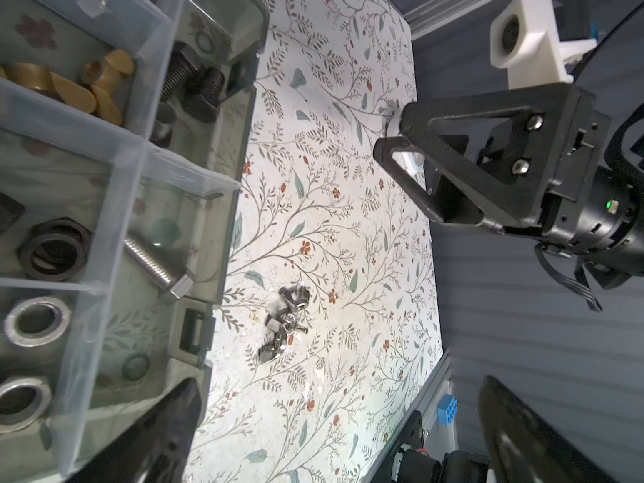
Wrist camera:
I need to move sideways to line up with the silver screw seen at (155, 265), and the move is 11.9 centimetres to the left.
